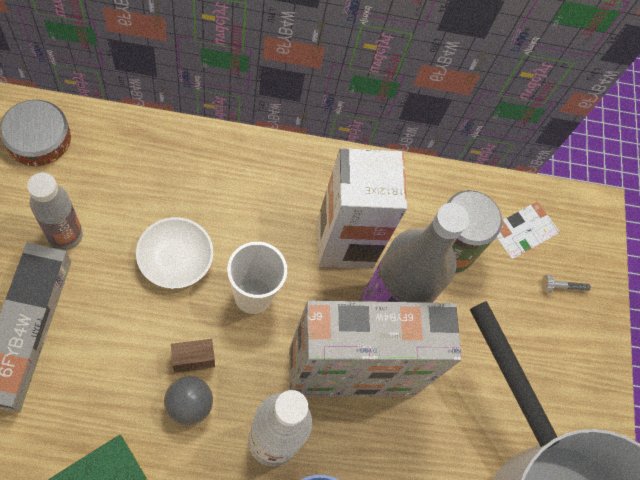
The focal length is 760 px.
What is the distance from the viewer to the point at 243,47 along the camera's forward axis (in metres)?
1.244

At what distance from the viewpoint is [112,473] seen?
83.2cm

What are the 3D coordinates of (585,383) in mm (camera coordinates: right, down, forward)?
(344, 186, 979)

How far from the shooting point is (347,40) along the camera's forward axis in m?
1.196

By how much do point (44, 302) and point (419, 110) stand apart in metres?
0.749

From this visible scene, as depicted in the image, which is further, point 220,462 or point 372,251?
point 372,251

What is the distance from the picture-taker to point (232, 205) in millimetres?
1009

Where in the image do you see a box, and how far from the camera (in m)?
(361, 207), 0.820 m

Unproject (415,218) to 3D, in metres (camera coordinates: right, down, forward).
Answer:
(0.131, -0.030, 1.037)

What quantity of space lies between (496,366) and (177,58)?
0.742 metres

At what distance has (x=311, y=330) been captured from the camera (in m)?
0.751

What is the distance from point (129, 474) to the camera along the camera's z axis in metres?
0.834

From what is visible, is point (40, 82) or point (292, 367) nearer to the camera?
point (292, 367)

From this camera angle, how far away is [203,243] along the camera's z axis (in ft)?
3.181

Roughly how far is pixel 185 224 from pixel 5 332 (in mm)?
249

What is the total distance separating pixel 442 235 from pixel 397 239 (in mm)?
101

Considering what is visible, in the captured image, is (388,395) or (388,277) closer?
(388,277)

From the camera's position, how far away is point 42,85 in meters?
1.424
